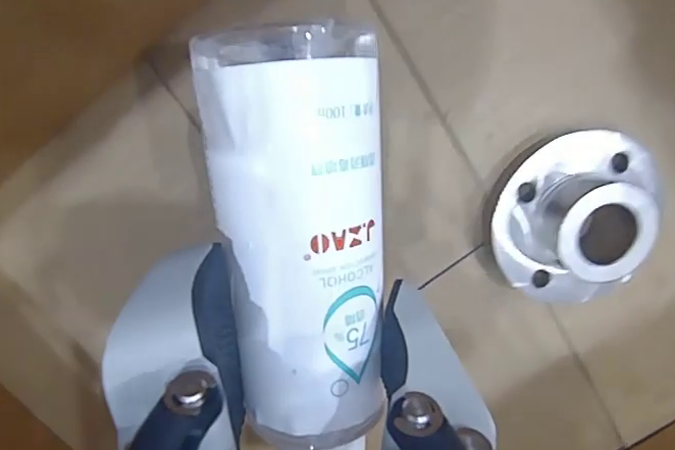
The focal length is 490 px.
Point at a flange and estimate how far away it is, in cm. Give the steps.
Position in the image: (573, 215)
Edge pixels: (488, 221), (660, 211)
Span in the image = sqrt((660 - 488)^2 + (221 - 211)^2) = 172 px
Real span: about 4.9 cm
Distance from the camera = focal length * real span / span in the image = 490 * 4.9 / 172 = 14.0 cm
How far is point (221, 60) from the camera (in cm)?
9.3
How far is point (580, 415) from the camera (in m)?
0.187
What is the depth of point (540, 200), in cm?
14.9
